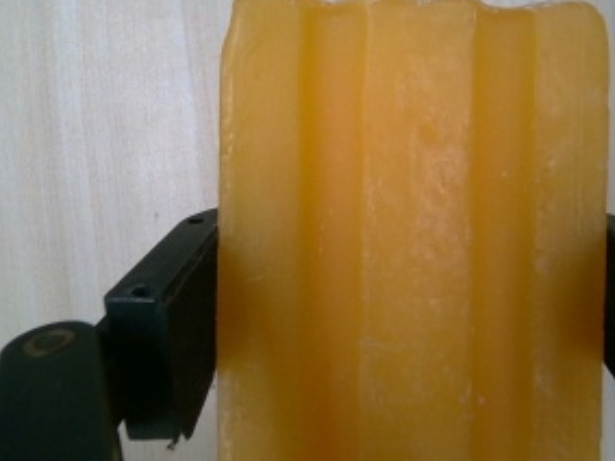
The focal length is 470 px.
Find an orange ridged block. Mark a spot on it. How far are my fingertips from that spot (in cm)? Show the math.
Where the fingertips would meet: at (395, 227), depth: about 11.2 cm
Orange ridged block: at (416, 157), depth: about 7.3 cm
Forward = object depth - fingertip depth = 7.3 - 11.2 = -3.9 cm
Right of the fingertips: about 0.0 cm
Down from the fingertips: about -1.3 cm
Total distance = sqrt(forward^2 + right^2 + down^2) = sqrt((-3.9)^2 + 0.0^2 + (-1.3)^2) = 4.1 cm
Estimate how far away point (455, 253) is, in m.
0.075
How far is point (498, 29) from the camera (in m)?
0.075
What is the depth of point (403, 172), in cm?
7.3
